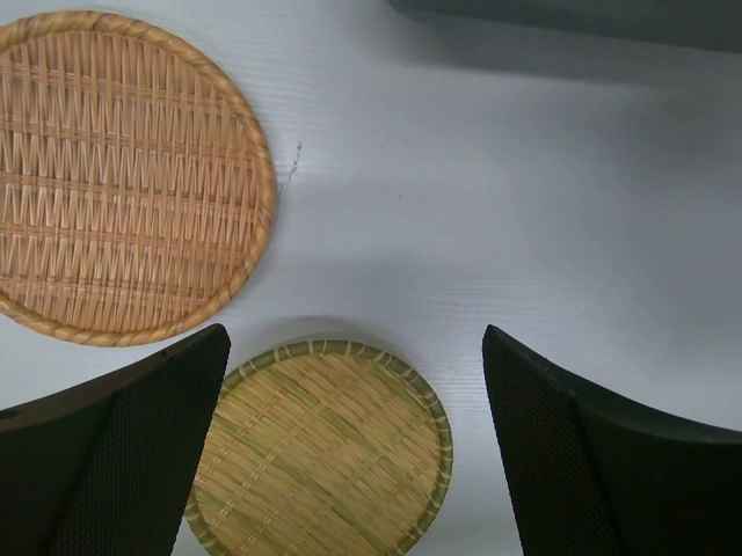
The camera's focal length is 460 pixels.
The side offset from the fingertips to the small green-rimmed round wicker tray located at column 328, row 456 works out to 2.3cm left.
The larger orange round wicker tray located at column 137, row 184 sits 18.0cm from the gripper's fingertips.
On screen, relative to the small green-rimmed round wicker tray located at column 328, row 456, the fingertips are higher.
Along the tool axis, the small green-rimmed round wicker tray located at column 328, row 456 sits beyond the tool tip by 2.2cm.
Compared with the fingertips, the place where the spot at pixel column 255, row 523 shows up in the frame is lower.
